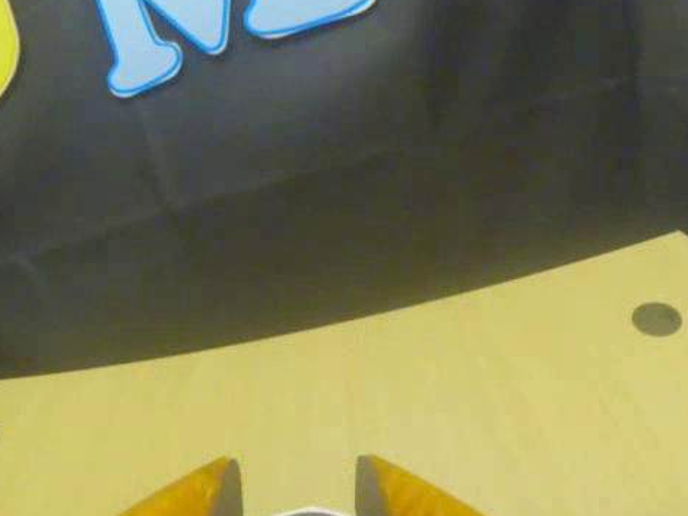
Query: Report the depth value at the spot at <379, 398>.
Result: ~42.2 cm
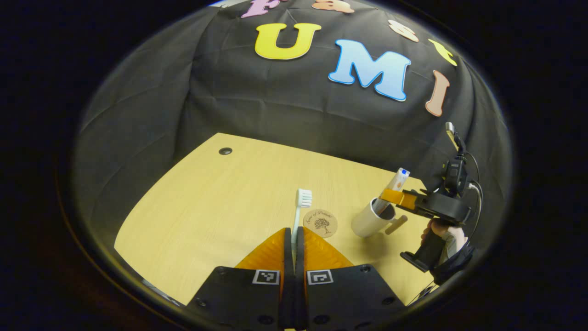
Query: Report the depth value at the cup at <369, 220>.
Result: ~30.3 cm
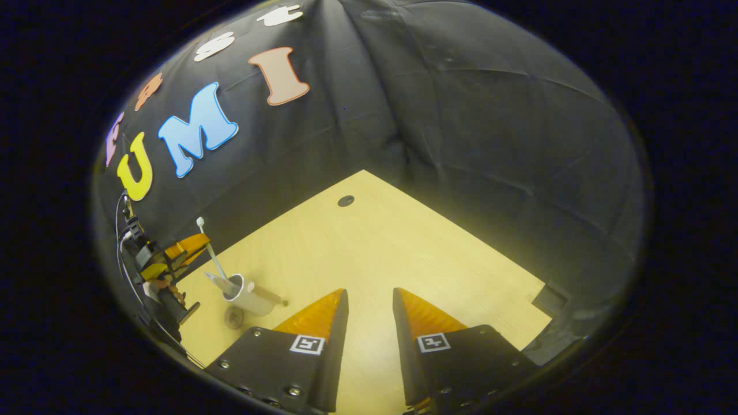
Query: Report the depth value at the spot at <287, 203>.
Result: ~70.6 cm
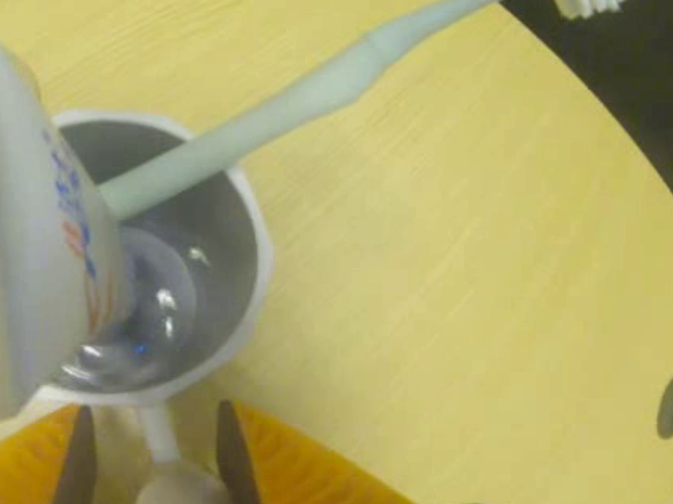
Query: Report the depth value at the spot at <437, 121>.
Result: ~29.4 cm
